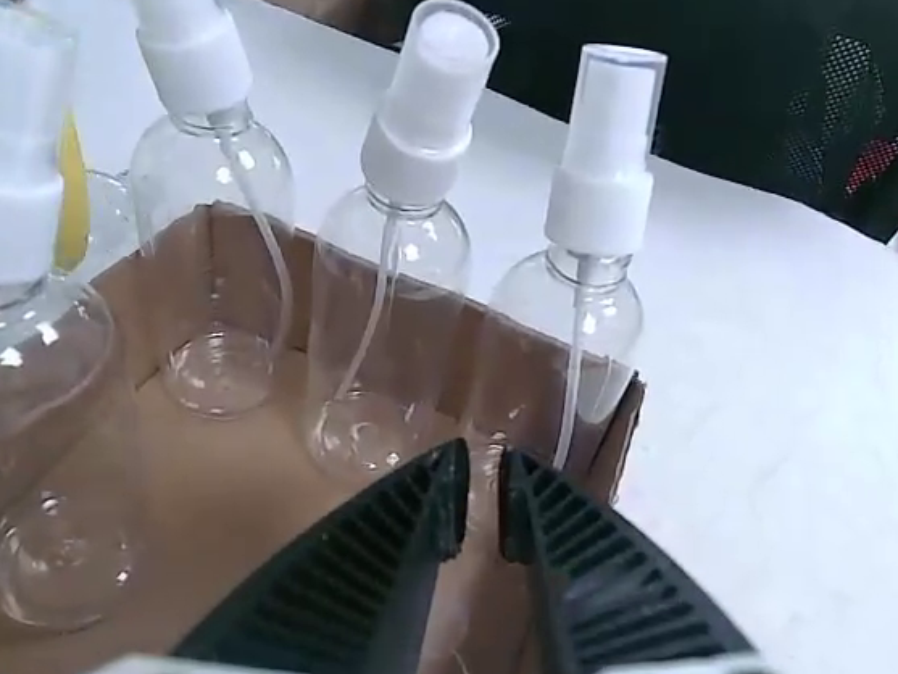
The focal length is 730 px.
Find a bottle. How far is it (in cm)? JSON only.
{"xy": [394, 247], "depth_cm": 18.1}
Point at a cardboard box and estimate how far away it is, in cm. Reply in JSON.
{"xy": [224, 513], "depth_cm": 22.4}
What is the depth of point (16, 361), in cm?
13.5
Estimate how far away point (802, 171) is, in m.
0.501
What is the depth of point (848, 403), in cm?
31.8
